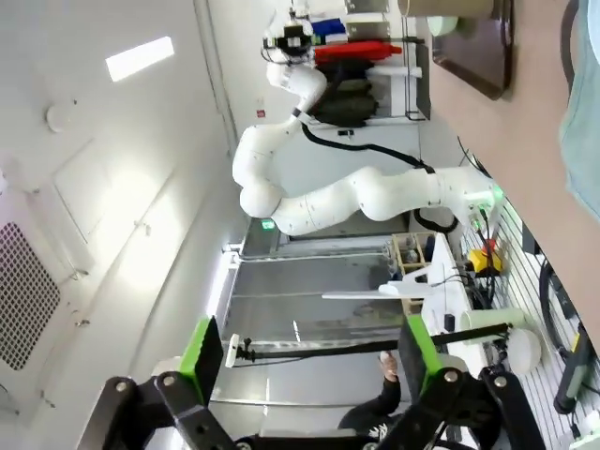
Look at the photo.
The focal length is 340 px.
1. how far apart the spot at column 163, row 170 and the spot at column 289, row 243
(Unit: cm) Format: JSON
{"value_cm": 225.8}
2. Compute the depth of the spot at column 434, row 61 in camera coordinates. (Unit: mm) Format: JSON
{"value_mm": 740}
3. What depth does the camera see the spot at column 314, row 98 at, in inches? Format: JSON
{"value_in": 35.8}
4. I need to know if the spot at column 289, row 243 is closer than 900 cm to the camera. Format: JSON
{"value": true}
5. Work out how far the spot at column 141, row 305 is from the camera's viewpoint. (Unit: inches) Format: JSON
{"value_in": 85.3}
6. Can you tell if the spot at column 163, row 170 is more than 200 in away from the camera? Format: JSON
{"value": false}
